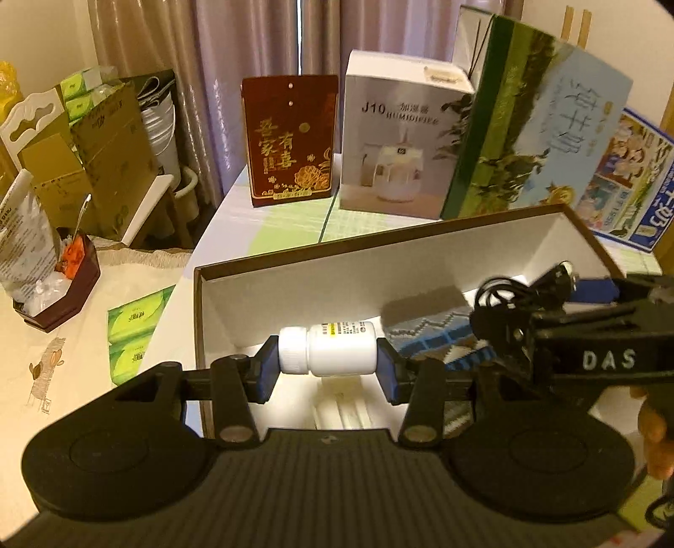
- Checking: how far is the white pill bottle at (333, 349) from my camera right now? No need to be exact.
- ~5 in.
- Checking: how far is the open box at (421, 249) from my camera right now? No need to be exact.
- ~9 in.
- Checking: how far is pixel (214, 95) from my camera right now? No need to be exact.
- ~44 in.
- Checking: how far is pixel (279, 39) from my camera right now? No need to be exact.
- ~38 in.
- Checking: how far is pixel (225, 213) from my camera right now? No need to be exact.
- ~15 in.
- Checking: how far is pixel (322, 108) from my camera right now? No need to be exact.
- ~12 in.
